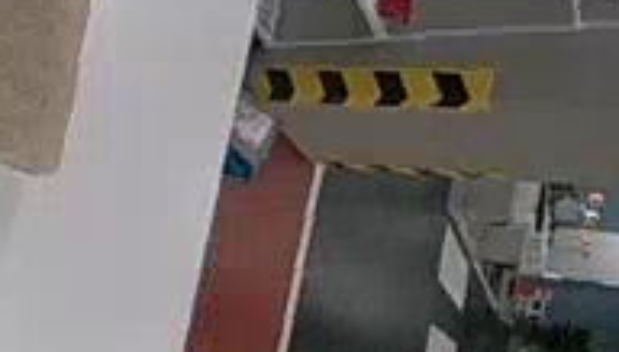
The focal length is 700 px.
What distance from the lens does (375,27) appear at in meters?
2.245

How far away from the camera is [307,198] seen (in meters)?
3.228

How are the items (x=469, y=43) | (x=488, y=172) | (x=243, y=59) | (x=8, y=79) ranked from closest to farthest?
(x=8, y=79)
(x=243, y=59)
(x=469, y=43)
(x=488, y=172)

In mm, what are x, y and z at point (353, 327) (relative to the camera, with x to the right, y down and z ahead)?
(245, 894, 4154)

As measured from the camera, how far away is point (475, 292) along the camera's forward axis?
8.779m

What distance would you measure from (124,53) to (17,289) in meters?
0.171

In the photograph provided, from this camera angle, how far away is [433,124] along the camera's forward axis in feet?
8.299

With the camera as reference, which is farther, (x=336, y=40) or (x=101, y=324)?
(x=336, y=40)

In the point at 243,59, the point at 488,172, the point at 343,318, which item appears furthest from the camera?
the point at 343,318

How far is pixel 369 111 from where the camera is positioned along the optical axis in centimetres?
252.4

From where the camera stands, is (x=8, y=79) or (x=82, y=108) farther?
(x=82, y=108)

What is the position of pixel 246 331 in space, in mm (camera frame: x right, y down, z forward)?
(-249, 609, 2714)

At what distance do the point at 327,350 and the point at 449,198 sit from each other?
11.462 ft

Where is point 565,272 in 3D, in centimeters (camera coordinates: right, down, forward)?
(399.1, 156.8, 1180.1)

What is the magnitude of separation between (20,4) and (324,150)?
269.7 cm

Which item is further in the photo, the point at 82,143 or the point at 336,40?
the point at 336,40

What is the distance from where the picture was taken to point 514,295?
1212.6cm

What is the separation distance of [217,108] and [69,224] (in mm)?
200

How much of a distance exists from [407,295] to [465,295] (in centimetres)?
287.1

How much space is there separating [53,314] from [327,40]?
2074 millimetres

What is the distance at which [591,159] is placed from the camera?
258.8 cm

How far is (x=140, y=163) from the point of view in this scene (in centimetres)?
48.1

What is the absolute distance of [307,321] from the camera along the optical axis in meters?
3.365
